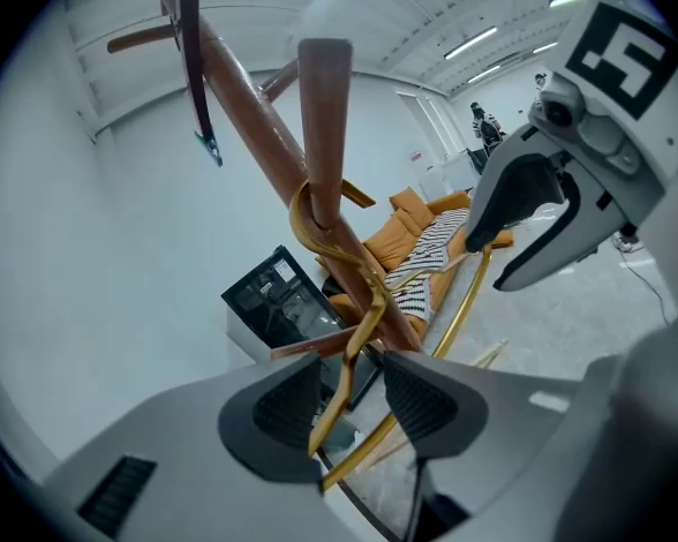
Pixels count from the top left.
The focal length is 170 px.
the camera and pixel (421, 153) more than 0.91 meters apart? Reply YES or NO.
YES
Looking at this photo, what's the depth of pixel (384, 231)? Reply in plain English.
Close to 1.54 meters.
Can you tell how far pixel (316, 269) is from the camera? Reply in plain English.
It's roughly 1.33 meters from the lens.
Along the viewing direction, how far away is pixel (226, 280)? Reply in plain English.
1.03 meters from the camera.
Would you say pixel (359, 157) or pixel (409, 159) is farther from the camera? Reply in plain English.
pixel (409, 159)
How much is the distance from pixel (409, 159) to pixel (226, 280)? Reply in plain English.
approx 2.55 meters
Find the distance between pixel (452, 299) and the camera. Reply in plain English.
The camera is 1.21 meters from pixel (452, 299).
